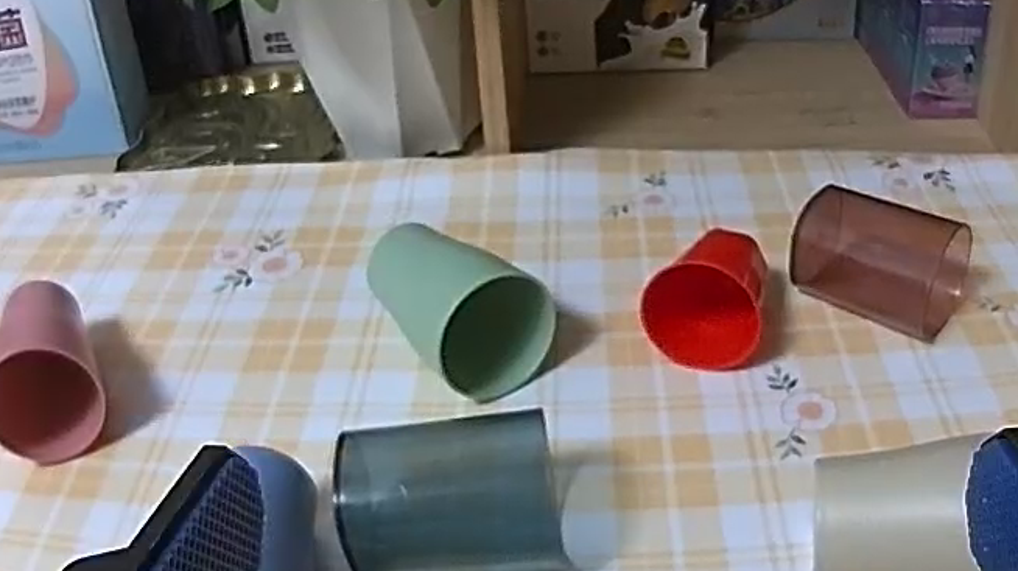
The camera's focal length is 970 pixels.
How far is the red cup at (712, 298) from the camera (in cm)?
55.4
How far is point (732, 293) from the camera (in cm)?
53.3
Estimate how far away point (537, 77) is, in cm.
90.8
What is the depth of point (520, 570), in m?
0.404
